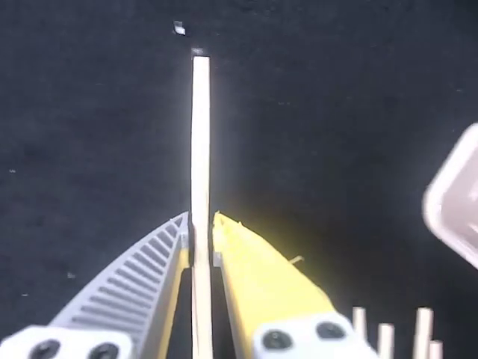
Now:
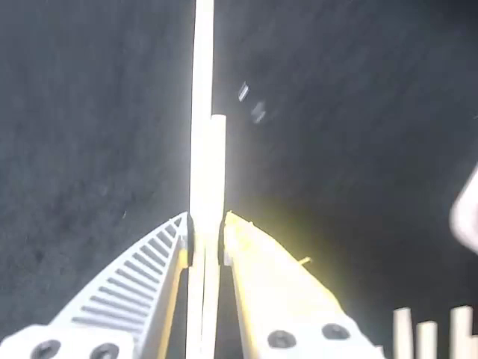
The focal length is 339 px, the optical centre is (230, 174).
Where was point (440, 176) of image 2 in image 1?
[409, 159]
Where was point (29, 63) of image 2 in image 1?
out of view
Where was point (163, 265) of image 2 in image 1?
on the gripper
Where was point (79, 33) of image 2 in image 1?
out of view
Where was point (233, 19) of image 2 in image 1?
out of view
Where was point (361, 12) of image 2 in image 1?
out of view
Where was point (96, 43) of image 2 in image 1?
out of view
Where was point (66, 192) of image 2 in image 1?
out of view
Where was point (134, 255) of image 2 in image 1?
on the gripper
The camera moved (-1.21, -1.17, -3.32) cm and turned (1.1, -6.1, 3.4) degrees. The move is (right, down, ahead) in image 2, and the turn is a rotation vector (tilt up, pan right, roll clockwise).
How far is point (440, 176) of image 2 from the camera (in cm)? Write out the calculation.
Match in image 1: (409, 159)
Lens distortion: small
With the camera's turn undone = (409, 159) rotated by (-1.1, 6.1, -3.4) degrees = (457, 152)
Disparity in y = 152 - 176 = -24 px
Pixels from centre = 152 - 174 = -22 px
Depth = (focal length × move down - pixels from centre × move ahead) / disparity = (339 × (-1.17) - (-22) × (-3.32)) / (-24) = (-396.63 - 73.04) / (-24) = -469.67 / (-24) = 19.6 cm
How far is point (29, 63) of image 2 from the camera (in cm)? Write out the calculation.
Match in image 1: out of view, so can't triangulate
Depth ≈ 20.3 cm
